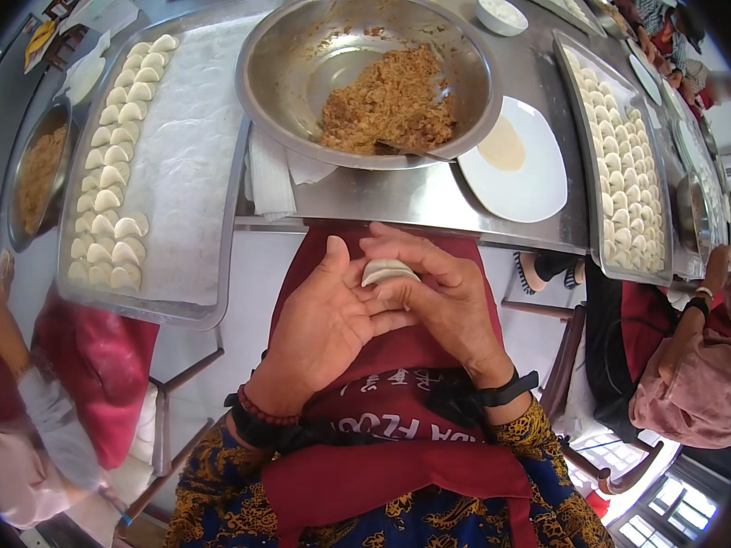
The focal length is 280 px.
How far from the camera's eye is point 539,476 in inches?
7.41

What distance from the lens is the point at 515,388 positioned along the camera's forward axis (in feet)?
0.76

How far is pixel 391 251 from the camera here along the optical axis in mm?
220

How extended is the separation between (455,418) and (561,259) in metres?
0.72

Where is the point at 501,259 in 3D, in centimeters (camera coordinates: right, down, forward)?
(51.9, -5.5, 97.8)

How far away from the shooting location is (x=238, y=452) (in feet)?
0.69

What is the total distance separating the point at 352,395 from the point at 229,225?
224 mm

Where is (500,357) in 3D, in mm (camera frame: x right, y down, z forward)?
(127, 78, 234)

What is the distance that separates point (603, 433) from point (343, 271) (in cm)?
86.7

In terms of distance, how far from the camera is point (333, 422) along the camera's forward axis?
275 mm

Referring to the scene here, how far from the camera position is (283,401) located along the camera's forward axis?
0.707 feet

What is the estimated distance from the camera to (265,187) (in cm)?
27.3

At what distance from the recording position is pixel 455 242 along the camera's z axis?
42.4 cm

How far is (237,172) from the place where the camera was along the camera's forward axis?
0.25 metres

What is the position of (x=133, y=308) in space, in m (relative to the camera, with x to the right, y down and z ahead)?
(-0.267, 0.039, 0.240)
